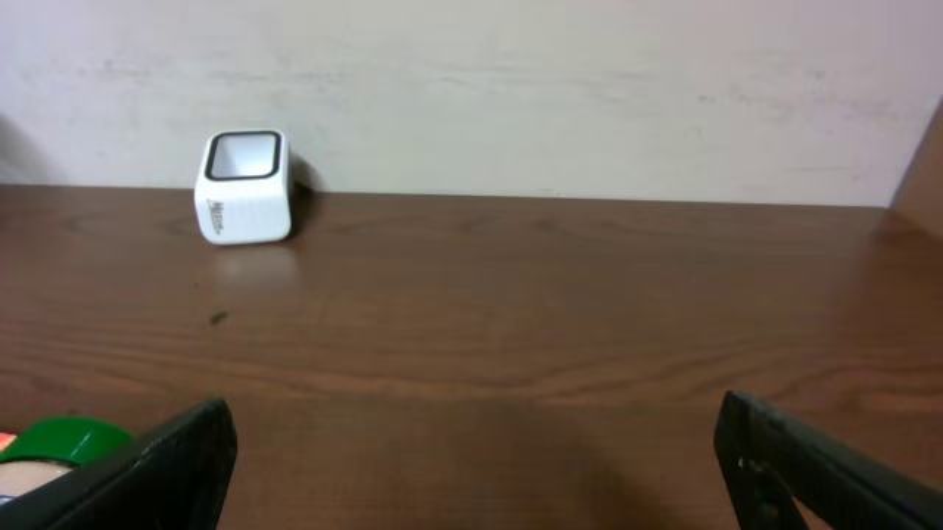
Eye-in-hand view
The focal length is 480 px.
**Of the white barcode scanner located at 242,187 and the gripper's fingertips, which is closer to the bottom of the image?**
The gripper's fingertips

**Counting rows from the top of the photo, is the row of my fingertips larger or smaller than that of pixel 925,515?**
Smaller

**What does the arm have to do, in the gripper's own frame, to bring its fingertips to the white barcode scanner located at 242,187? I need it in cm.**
Left by 22.3cm, down by 5.6cm, forward by 38.3cm

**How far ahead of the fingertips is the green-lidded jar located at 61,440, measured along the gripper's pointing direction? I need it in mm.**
85mm

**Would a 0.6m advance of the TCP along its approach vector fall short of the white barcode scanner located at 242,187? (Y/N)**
N

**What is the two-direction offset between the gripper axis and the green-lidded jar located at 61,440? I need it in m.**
Left by 0.180m, down by 0.088m

